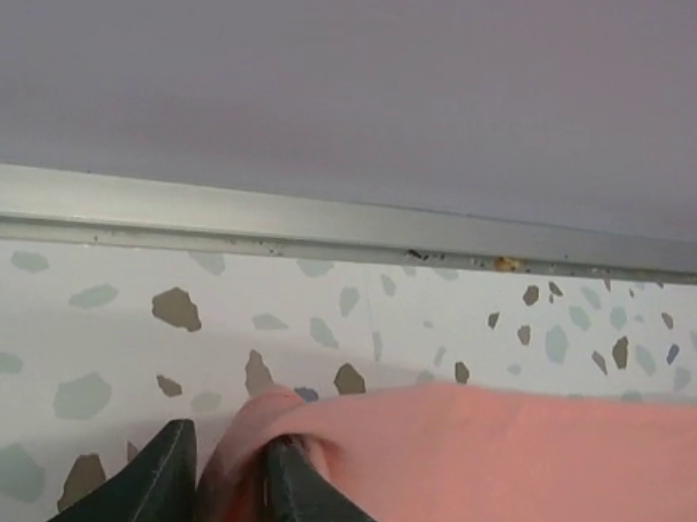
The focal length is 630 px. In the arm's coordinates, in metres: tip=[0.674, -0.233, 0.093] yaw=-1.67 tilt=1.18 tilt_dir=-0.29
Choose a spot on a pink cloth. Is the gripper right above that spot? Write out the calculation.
Pink cloth: at (478, 474)
Going straight down, the gripper lands at: (148, 461)
Offset right in the image: about 0.157 m
Offset up in the image: about 0.001 m
Image right, in the arm's axes = (cos(yaw), sin(yaw)) = (cos(-1.67), sin(-1.67)) = (-0.099, -0.995)
Image up, in the arm's axes = (-sin(yaw), cos(yaw)) = (0.995, -0.099)
Move = offset right * image right + offset up * image up = 0.157 * (-0.099, -0.995) + 0.001 * (0.995, -0.099) = (-0.015, -0.156) m
Target = tip + move = (0.674, -0.233) + (-0.015, -0.156) = (0.659, -0.389) m
Distance to move = sqrt((-0.015)^2 + (-0.156)^2) = 0.157 m
Lined up (within 0.02 m)? 0.157 >= 0.02, so no
